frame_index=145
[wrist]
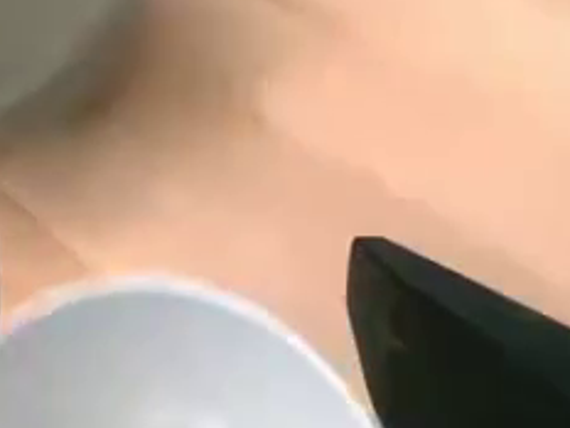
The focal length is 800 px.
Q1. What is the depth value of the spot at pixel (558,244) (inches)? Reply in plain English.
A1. 12.0 inches from the camera.

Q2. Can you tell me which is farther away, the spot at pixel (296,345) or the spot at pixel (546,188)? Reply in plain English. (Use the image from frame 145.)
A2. The spot at pixel (546,188), I'd say.

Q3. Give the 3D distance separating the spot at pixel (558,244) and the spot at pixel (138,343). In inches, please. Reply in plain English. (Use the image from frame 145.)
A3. About 5.9 inches.

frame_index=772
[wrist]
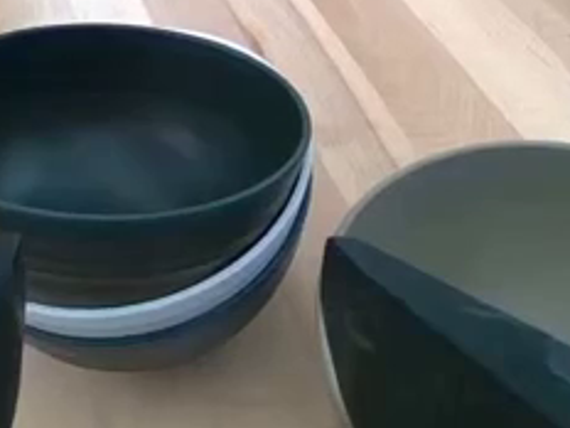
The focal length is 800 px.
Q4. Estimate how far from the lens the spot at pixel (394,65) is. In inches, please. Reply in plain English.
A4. Around 18.2 inches.

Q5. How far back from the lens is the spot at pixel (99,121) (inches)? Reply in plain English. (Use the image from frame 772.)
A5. It's roughly 13.4 inches from the lens.

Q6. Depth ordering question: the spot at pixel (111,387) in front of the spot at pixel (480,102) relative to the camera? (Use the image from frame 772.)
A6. Yes

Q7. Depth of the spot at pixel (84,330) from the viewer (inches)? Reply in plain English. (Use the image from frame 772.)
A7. It's roughly 9.9 inches from the lens.

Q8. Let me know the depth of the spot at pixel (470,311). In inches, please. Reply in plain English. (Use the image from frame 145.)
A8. 3.5 inches.

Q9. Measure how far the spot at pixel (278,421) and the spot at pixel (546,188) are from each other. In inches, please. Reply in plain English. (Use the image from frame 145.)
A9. I'd say 5.1 inches.

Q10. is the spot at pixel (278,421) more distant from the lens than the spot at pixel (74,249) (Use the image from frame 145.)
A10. No

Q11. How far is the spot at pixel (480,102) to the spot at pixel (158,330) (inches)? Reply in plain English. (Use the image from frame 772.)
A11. 9.9 inches

